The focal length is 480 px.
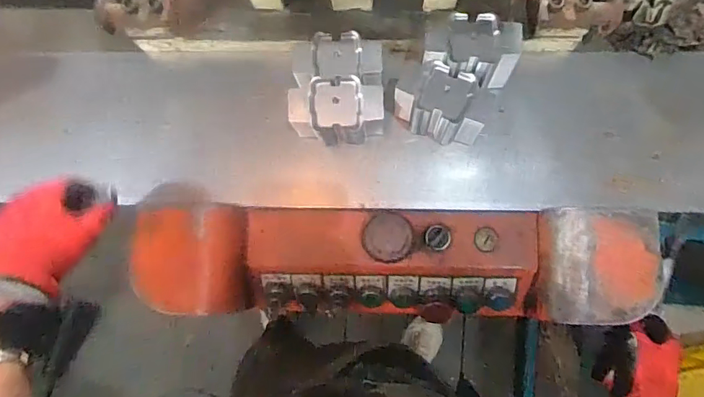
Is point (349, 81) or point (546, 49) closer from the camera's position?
point (349, 81)

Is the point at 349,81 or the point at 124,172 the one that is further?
the point at 124,172

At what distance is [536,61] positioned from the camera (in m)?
0.59

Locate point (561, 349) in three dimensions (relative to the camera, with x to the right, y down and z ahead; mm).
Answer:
(534, 385, 1230)

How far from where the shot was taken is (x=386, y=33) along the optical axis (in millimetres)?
594

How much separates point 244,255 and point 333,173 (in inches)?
5.86

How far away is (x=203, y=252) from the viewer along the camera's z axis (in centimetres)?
57.4

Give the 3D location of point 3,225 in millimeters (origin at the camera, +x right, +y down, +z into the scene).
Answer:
(-314, 24, 433)

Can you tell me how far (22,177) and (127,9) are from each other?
0.854 feet

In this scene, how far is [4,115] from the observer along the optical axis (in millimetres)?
623

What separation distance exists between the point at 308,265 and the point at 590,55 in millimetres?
434

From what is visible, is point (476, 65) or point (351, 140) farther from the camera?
point (351, 140)

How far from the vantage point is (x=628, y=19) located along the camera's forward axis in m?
0.57

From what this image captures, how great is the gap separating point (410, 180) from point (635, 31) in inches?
12.59

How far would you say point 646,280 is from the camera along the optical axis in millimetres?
523

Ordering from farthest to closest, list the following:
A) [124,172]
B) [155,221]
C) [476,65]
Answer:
[124,172] > [155,221] > [476,65]

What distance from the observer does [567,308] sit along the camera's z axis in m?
0.54

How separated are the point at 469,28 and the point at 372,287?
0.32m

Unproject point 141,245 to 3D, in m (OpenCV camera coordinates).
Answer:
(-0.246, 0.055, 0.562)

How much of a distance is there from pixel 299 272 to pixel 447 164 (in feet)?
0.75

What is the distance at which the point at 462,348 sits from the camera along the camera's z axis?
4.487 feet

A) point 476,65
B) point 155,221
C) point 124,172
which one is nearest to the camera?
point 476,65

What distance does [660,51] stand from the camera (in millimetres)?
582
